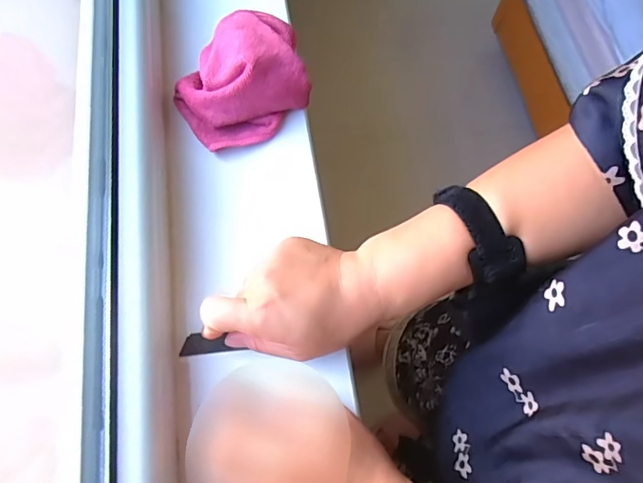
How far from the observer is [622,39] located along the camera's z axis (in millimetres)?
1017

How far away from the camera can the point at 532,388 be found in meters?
0.300

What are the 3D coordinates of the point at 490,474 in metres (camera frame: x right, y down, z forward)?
(0.117, 0.160, 0.320)

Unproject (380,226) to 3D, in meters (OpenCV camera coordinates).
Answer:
(0.314, -0.080, 2.402)

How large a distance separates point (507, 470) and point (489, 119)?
1.970 meters

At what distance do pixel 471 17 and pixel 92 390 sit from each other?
6.343 feet

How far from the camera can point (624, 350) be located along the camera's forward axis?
23.2cm

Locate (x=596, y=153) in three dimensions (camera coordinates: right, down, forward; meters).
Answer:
(0.170, -0.054, 0.278)

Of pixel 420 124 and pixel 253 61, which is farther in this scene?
pixel 420 124

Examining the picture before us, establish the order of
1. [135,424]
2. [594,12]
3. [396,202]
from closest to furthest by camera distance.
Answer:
[135,424], [594,12], [396,202]

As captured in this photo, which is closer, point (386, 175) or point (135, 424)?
point (135, 424)

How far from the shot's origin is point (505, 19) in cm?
159.0

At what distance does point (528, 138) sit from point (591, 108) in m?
1.996

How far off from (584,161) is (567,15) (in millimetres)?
1104

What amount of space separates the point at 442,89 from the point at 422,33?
26.4 cm

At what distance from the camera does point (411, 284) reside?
0.297 meters

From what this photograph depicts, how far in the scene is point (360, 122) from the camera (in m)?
2.140

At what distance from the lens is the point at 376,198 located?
7.724 ft

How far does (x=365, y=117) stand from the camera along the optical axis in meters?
2.121

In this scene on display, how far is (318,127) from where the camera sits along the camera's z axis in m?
2.097

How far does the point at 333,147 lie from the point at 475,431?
1.942m

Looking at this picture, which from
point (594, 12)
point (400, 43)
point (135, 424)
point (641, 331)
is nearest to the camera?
point (641, 331)

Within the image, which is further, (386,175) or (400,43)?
(386,175)
